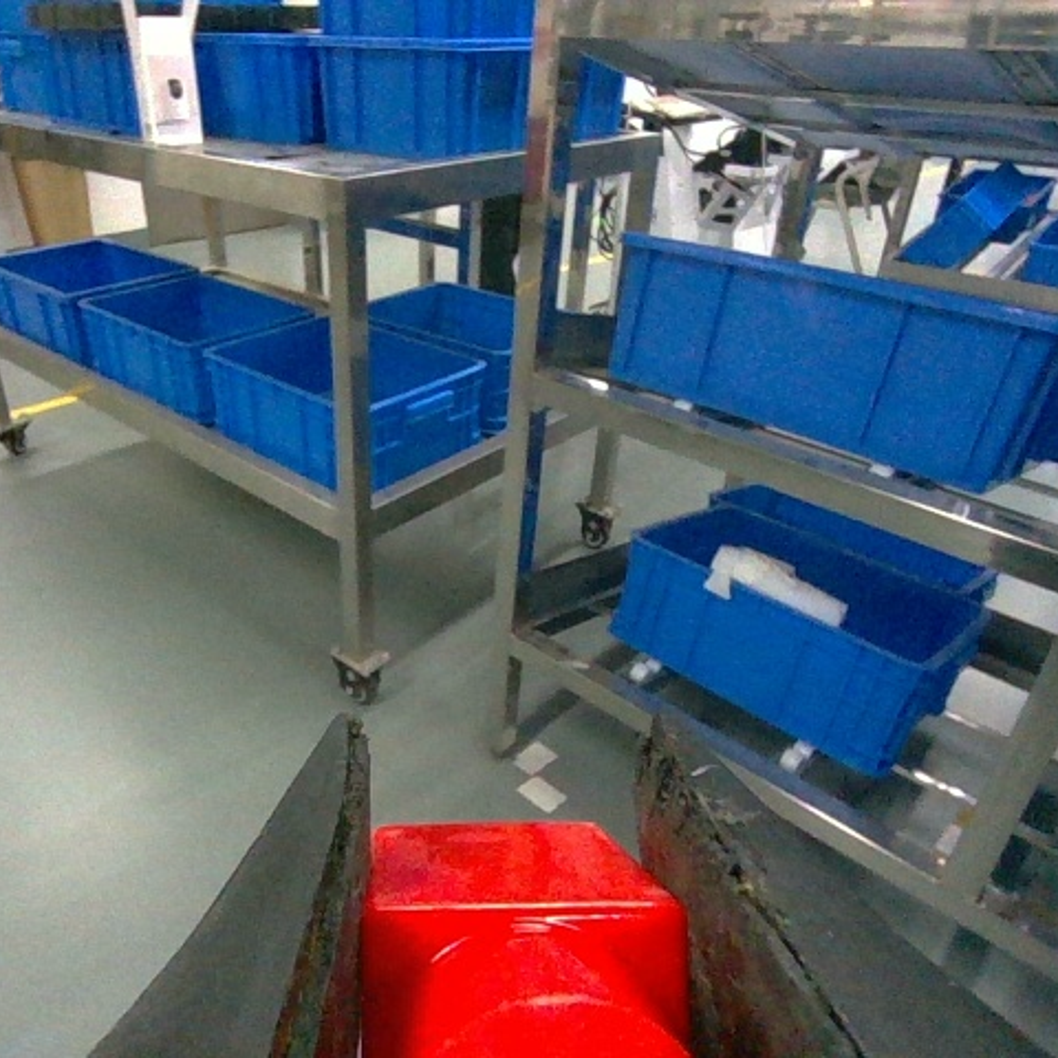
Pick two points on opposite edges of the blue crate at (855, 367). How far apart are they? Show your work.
Physical size ≈ 17.5 cm
Endpoints: (838, 448), (874, 278)
Size in pixels = √((874 − 838)² + (448 − 278)²) = 174 px
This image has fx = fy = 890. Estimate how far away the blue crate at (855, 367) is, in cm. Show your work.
Depth = focal length × physical size ÷ size in pixels = 890 × 17.5 ÷ 174 = 89.5 cm
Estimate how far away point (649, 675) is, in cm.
128.0
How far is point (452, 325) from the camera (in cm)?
199.0
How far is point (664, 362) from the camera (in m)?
1.070
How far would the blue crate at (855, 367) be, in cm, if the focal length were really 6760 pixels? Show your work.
Depth = focal length × physical size ÷ size in pixels = 6760 × 17.5 ÷ 174 = 679.9 cm
